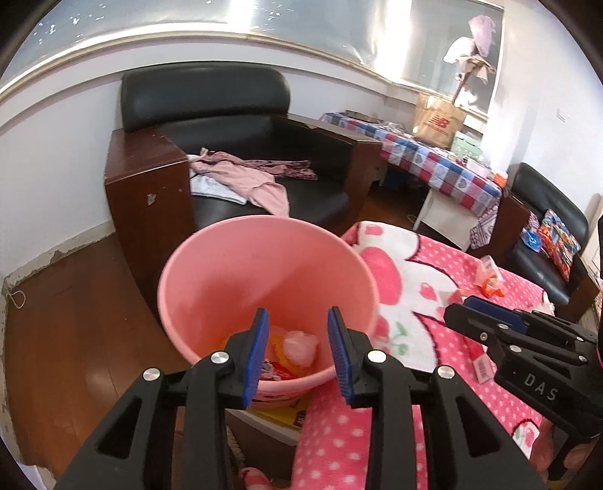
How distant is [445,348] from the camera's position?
0.732 feet

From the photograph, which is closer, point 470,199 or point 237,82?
point 237,82

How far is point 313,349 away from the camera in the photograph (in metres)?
0.33

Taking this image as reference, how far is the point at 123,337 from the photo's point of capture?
59.5cm

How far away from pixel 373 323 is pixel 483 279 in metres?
0.27

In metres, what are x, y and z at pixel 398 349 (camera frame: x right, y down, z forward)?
(0.106, 0.100, 0.219)

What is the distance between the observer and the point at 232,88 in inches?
31.09

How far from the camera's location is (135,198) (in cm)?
35.2

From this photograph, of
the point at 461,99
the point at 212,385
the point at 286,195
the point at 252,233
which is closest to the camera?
the point at 212,385

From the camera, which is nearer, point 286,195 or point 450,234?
point 286,195

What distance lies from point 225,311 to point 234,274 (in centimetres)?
6.9

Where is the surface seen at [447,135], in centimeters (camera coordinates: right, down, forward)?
(104.5, -84.9, 123.4)

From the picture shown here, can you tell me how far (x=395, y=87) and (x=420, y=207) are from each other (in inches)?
46.96

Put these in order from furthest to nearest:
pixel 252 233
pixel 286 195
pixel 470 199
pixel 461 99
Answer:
pixel 461 99
pixel 470 199
pixel 286 195
pixel 252 233

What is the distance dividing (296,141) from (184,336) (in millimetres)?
899

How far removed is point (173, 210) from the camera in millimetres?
425

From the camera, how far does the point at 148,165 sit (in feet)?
1.16

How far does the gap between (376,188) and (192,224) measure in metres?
1.70

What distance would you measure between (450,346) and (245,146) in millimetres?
984

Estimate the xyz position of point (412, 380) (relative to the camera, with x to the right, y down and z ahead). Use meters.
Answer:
(0.040, 0.045, 0.068)

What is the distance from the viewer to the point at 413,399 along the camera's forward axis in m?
0.06

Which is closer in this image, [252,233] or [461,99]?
[252,233]

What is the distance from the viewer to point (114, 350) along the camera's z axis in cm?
55.1
